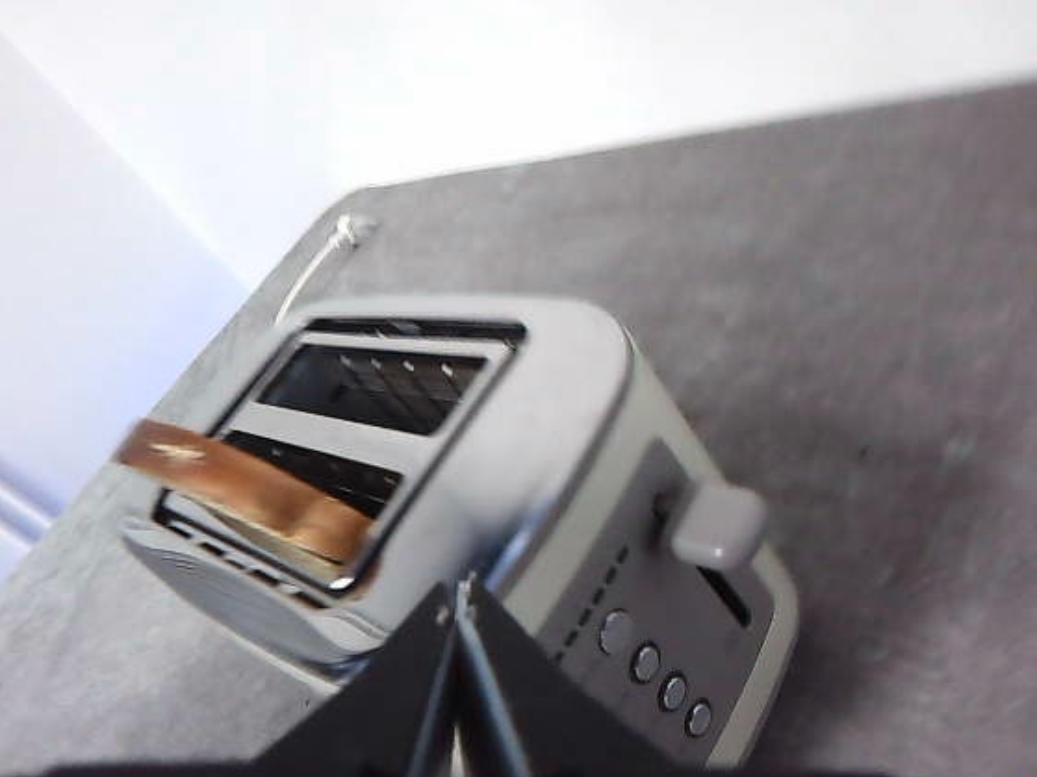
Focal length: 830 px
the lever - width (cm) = 2.5
